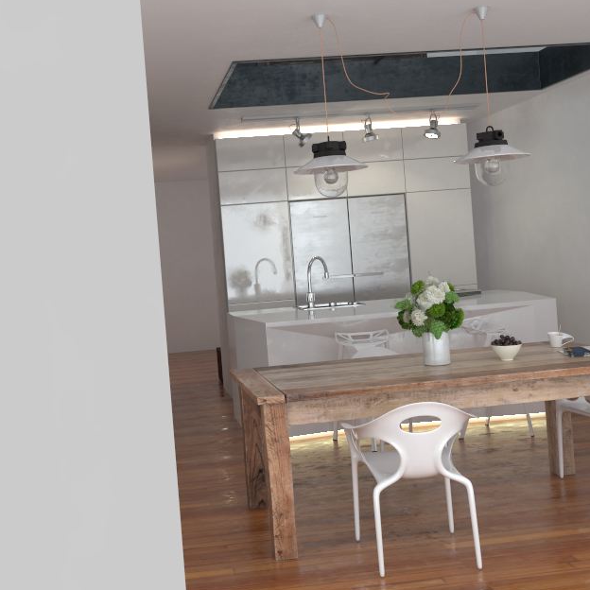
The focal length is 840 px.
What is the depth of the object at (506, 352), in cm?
417.3
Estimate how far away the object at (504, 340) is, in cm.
417.2
